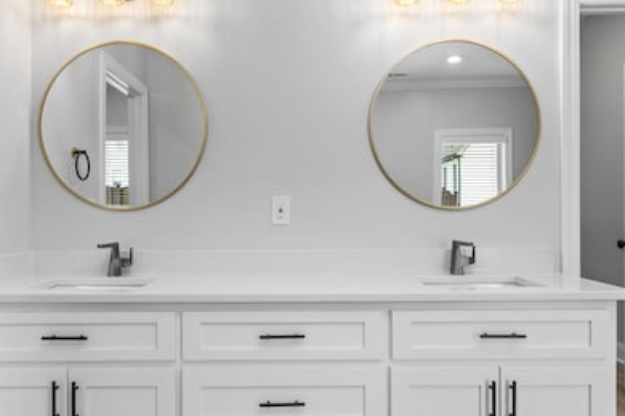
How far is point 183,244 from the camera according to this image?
2.60 m

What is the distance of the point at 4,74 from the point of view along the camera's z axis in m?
2.36

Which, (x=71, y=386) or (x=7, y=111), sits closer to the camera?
(x=71, y=386)

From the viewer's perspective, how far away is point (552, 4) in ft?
8.70

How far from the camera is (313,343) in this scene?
2.02 metres

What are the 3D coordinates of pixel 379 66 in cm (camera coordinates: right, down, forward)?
(28, -60, 264)

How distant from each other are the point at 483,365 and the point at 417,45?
1346 millimetres

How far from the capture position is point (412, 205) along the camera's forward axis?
2.63 meters

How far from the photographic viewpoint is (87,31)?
2.61 m

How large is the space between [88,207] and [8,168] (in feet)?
1.15

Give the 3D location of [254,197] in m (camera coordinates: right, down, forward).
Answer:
(-0.25, -0.04, 2.62)

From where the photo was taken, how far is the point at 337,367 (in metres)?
2.02

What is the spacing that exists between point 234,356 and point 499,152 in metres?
1.41

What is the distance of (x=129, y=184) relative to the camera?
2.59 m

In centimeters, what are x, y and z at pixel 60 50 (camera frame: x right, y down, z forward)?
(-108, -67, 260)

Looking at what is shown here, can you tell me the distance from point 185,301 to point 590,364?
1.33 meters

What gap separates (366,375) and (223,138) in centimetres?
117

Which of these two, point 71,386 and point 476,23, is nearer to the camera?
point 71,386

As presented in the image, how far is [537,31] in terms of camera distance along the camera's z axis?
2.65m

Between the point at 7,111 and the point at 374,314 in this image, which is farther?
the point at 7,111

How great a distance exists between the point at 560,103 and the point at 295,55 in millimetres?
1120
